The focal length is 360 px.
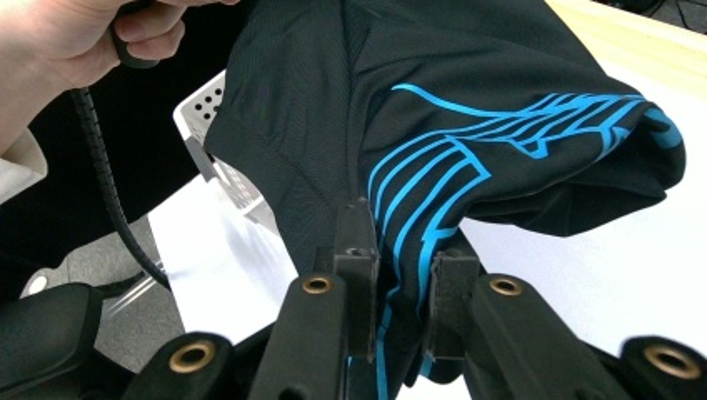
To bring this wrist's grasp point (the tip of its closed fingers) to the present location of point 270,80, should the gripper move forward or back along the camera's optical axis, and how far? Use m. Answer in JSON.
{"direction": "forward", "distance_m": 0.042}

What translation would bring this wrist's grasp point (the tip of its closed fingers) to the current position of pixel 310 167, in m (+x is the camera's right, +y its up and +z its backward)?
(-0.023, 0.020, -0.010)

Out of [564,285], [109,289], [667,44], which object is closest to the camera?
[564,285]

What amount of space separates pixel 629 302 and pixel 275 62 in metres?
0.283

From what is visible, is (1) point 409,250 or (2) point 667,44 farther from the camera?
(2) point 667,44

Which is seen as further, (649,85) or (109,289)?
(109,289)

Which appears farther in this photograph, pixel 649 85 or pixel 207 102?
pixel 207 102

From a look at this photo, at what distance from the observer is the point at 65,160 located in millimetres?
995

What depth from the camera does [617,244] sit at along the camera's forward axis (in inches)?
10.86

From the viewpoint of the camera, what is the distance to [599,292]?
264 mm

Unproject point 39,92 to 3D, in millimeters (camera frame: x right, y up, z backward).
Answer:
(-176, 61, -202)

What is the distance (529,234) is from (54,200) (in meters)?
1.286

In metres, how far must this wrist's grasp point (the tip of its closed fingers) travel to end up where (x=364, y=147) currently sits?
0.025

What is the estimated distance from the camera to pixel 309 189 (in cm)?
11.7

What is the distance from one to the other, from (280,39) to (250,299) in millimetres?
273

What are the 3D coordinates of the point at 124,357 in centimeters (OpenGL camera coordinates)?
(-74.5, -51.2, -117.3)

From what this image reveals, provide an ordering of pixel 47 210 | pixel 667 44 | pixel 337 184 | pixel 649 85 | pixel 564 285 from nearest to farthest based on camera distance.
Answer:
pixel 337 184
pixel 564 285
pixel 649 85
pixel 667 44
pixel 47 210

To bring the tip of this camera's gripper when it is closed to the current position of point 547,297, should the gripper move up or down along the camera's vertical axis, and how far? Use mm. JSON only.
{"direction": "down", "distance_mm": 65}

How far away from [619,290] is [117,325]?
145.5 centimetres

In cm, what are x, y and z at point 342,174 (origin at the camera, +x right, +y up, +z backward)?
(-0.3, 0.8, -11.2)

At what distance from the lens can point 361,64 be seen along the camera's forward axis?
13.2 centimetres

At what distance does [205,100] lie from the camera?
17.04 inches

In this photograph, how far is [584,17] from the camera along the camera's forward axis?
42.1 cm

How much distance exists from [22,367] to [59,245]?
43.68 inches

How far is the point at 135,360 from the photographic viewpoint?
115.5 cm

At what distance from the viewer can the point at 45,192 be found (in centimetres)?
103.7

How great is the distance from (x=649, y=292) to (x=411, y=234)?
267mm
